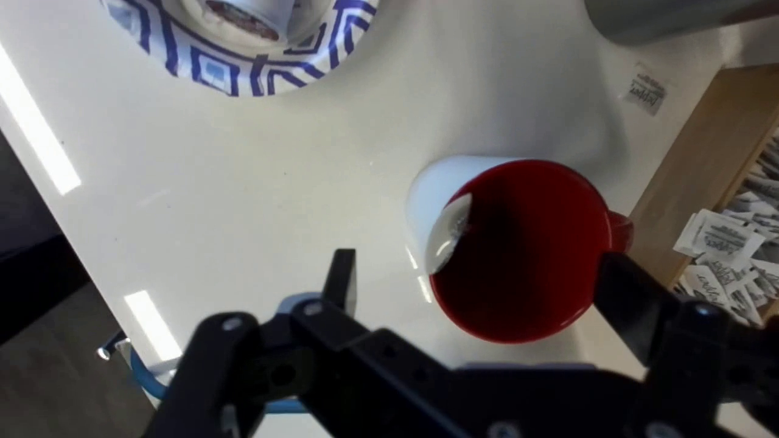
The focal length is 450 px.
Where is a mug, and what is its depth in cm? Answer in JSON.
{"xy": [512, 283], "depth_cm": 26.4}
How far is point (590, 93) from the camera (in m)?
0.311
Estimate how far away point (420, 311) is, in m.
0.330
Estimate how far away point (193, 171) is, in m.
0.282
